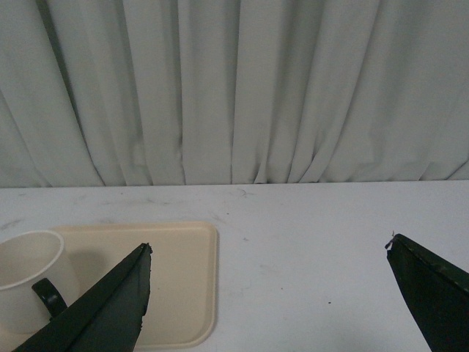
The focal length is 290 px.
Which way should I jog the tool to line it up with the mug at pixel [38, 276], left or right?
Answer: left
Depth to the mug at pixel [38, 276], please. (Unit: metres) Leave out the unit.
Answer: 0.313
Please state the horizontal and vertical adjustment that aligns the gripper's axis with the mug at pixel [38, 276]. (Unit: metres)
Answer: 0.221 left; 0.178 down
